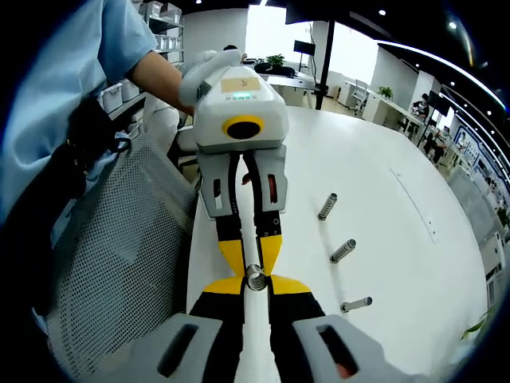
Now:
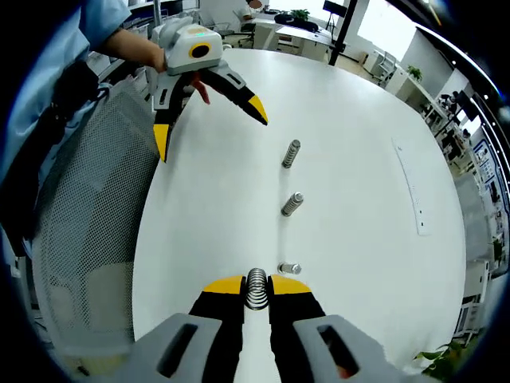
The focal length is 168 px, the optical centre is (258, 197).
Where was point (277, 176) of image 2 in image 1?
[317, 229]
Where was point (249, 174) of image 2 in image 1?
[293, 232]
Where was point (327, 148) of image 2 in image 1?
[347, 194]
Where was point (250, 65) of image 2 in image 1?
hidden
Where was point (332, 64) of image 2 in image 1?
[319, 108]
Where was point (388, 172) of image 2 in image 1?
[396, 199]
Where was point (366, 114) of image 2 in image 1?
[364, 152]
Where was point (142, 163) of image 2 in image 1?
[172, 231]
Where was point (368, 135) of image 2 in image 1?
[371, 171]
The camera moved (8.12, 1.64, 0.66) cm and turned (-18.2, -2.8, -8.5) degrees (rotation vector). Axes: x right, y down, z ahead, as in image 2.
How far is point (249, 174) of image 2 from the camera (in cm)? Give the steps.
Same point in image 1: (293, 232)
Lens distortion: small
With the camera's turn undone = (293, 232) rotated by (18.2, 2.8, 8.5) degrees = (299, 184)
Disparity in x = 299 − 249 = 50 px
Pixels from centre = 299 − 258 = 41 px
Depth = (focal length × move right − pixels from centre × move ahead) ÷ disparity = (168 × 8.12 − 41 × 0.66) ÷ 50 = (1364.16 − 27.06) ÷ 50 = 1337.1 ÷ 50 = 26.7 cm
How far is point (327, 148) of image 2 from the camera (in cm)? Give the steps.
Same point in image 1: (347, 194)
Lens distortion: too large to triangulate
Depth ≈ 30.4 cm
